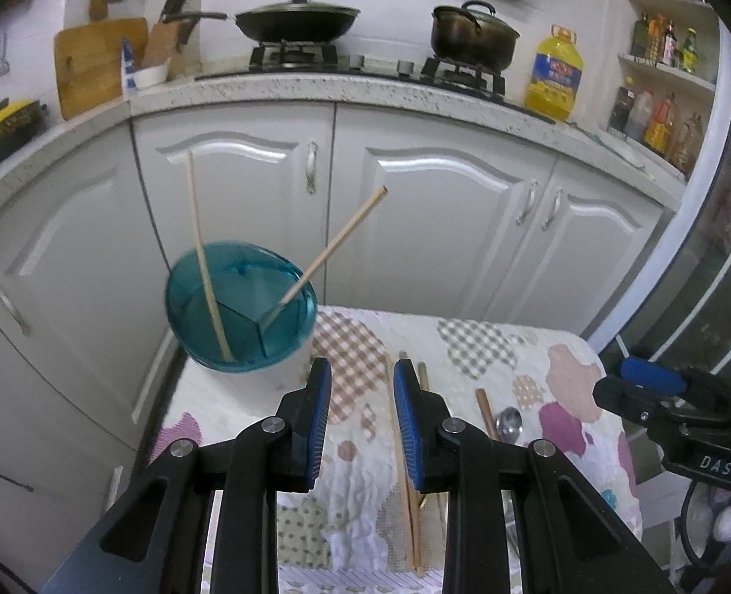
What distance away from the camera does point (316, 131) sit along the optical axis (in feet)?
1.59

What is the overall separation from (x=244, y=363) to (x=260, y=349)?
0.183ft

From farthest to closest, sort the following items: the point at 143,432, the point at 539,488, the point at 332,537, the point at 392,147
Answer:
the point at 143,432 → the point at 392,147 → the point at 332,537 → the point at 539,488

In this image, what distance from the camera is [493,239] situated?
0.64 metres

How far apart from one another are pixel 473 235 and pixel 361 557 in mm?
622

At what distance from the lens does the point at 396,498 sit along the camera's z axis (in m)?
0.24

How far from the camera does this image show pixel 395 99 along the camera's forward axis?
16.49 inches

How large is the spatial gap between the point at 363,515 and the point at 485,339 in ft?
0.88

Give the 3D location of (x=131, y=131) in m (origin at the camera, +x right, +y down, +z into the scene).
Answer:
(-0.507, -0.360, 0.438)

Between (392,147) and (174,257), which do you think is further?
(174,257)

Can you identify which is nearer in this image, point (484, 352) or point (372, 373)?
point (372, 373)

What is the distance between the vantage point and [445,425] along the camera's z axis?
0.08m

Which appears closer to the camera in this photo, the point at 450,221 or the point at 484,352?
the point at 484,352

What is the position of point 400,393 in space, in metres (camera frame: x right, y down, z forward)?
(0.013, 0.035, 0.105)

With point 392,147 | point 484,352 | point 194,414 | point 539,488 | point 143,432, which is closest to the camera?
point 539,488

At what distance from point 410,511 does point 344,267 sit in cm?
56.6

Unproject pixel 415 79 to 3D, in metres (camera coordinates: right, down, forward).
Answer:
(0.096, -0.407, 0.459)

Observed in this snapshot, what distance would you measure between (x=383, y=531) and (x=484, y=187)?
1.936 ft

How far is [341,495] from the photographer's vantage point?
0.24 m

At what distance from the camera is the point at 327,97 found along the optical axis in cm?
41.9

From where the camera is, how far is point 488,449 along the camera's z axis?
69mm

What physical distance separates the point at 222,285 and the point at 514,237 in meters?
0.61

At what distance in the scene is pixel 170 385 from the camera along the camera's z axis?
756 millimetres
